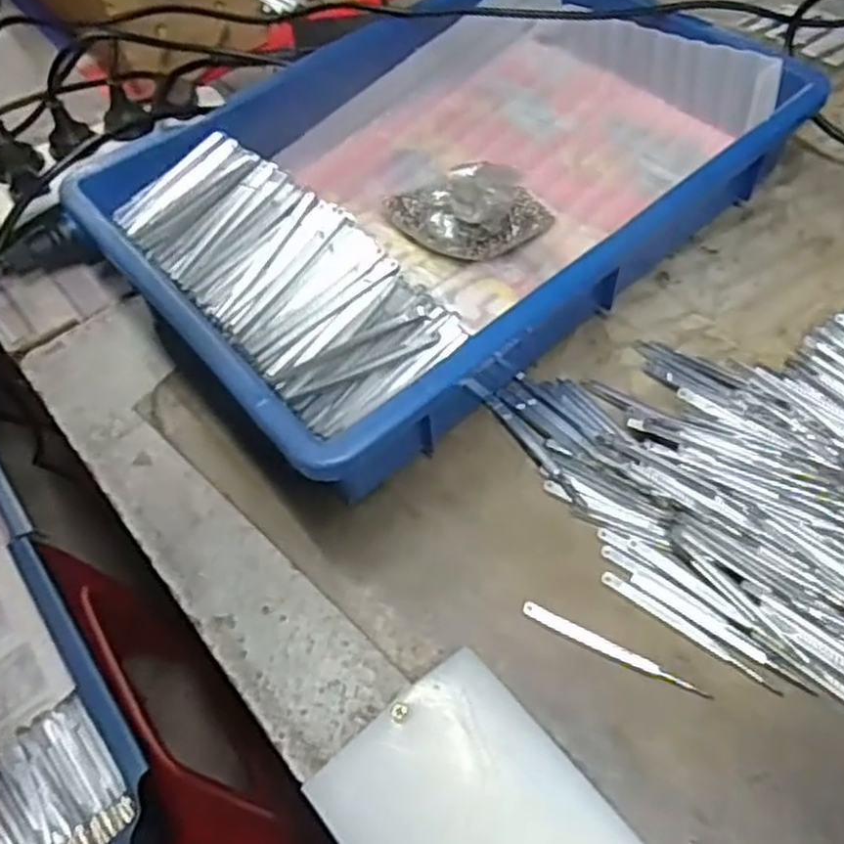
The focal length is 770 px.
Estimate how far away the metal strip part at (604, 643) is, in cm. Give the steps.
Opposite edges: (523, 606), (704, 697)
True size ≈ 9.7 cm
Size in the image = √((704 − 523)² + (697 − 606)²) = 203 px
Distance from the camera = focal length × true size / size in the image = 770 × 9.7 / 203 = 36.8 cm
